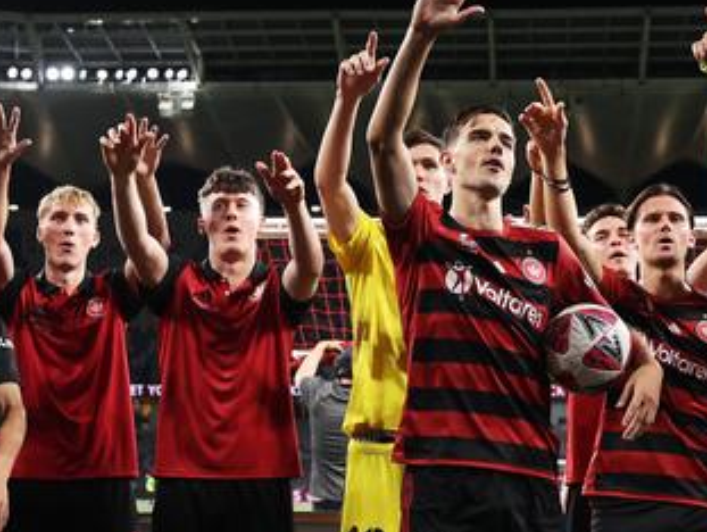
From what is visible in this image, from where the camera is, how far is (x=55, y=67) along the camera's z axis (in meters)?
24.7

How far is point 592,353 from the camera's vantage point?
159 inches

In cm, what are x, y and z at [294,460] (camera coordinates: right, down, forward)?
(-22, 73, 522)

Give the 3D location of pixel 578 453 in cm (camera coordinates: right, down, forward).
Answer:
(93, 77, 566)

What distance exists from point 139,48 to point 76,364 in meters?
19.5

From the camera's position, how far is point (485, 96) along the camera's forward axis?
77.2 ft

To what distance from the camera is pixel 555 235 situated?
4.38m

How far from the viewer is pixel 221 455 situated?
5.12 m

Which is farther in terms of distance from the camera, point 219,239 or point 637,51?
point 637,51

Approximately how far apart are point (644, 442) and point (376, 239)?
4.00 feet

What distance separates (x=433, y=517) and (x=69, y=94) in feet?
70.7

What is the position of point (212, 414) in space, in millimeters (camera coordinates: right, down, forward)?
(-522, 552, 5162)

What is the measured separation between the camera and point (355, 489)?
16.7ft

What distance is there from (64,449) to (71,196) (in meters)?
1.02

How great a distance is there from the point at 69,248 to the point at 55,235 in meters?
0.07

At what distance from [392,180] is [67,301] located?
2050 millimetres

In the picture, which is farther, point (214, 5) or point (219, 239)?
point (214, 5)

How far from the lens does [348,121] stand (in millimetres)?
4116

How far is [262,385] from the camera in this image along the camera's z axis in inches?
207

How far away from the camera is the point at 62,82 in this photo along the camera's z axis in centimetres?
2449

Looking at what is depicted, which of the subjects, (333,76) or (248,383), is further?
(333,76)
